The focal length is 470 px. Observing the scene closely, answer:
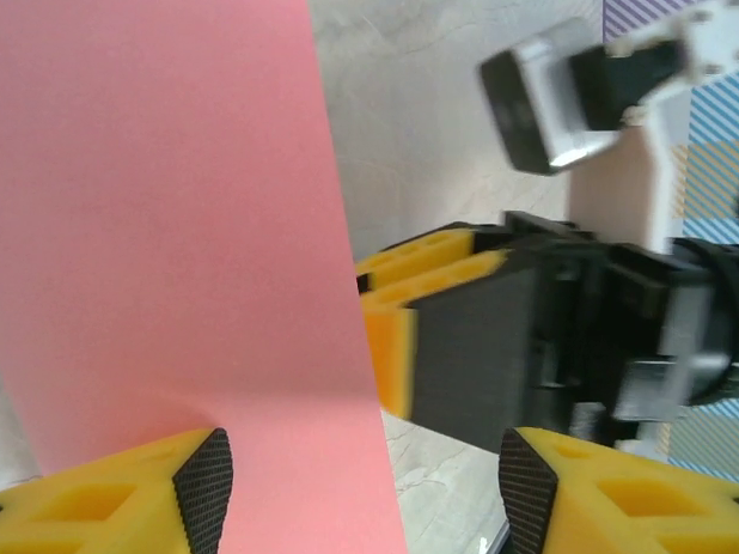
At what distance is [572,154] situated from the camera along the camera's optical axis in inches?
5.56

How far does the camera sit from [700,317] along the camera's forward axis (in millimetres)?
119

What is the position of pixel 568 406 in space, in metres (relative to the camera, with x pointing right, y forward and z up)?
(0.060, 0.141, -0.039)

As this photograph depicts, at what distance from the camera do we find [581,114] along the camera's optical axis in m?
0.136

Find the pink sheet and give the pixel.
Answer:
(164,226)

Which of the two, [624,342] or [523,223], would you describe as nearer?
[624,342]

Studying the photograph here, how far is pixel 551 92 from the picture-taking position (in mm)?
137

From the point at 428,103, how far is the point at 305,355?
18.8 centimetres

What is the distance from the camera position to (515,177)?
34.5cm

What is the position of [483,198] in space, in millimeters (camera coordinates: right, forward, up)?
(74, 304, 51)

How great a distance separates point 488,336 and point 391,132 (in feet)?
0.417

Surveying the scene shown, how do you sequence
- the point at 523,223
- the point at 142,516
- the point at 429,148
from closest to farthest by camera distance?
the point at 142,516, the point at 523,223, the point at 429,148

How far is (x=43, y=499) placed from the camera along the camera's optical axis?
6.4 cm

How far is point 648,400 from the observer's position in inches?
4.89

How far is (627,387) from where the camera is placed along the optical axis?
12.3 cm

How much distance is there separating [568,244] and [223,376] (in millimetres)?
98

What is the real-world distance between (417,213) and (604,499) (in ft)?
0.630

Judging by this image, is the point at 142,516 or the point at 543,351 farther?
the point at 543,351
